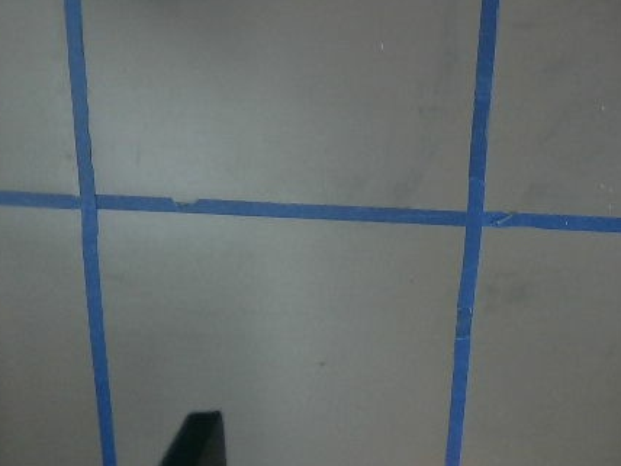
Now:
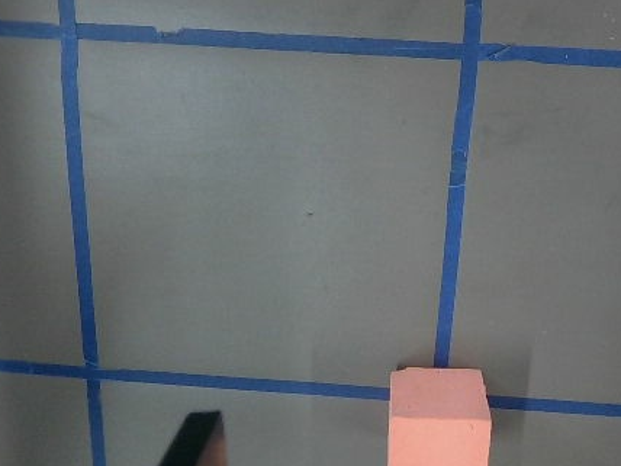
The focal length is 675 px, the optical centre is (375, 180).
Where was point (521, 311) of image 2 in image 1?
[526, 449]
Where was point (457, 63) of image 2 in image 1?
[462, 229]
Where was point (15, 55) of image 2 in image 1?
[37, 223]
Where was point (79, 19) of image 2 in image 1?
[98, 192]
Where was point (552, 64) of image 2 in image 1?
[552, 230]
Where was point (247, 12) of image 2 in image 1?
[260, 184]
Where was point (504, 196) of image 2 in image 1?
[508, 347]
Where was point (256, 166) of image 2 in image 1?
[270, 321]
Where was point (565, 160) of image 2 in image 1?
[566, 315]
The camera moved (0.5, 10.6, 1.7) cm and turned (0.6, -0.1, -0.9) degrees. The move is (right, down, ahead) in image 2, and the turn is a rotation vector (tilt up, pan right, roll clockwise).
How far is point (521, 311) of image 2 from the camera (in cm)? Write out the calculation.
Same point in image 1: (526, 449)
Lens distortion: small
Without the rotation = (526, 449) rotated by (-0.6, 0.1, 0.9) degrees = (524, 460)
Parallax in y = 460 - 311 = 149 px
Pixels from centre = 460 - 180 = 280 px
Depth = (focal length × move down - pixels from centre × move ahead) / parallax = (675 × 10.6 - 280 × 1.7) / 149 = (7155 - 476) / 149 = 6679 / 149 = 44.8 cm
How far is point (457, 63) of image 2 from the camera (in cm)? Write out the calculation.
Same point in image 1: (462, 229)
Lens distortion: small
Without the rotation = (462, 229) rotated by (-0.6, 0.1, 0.9) degrees = (462, 237)
Parallax in y = 237 - 63 = 174 px
Pixels from centre = 237 - 180 = 57 px
Depth = (focal length × move down - pixels from centre × move ahead) / parallax = (675 × 10.6 - 57 × 1.7) / 174 = (7155 - 96.9) / 174 = 7058.1 / 174 = 40.6 cm
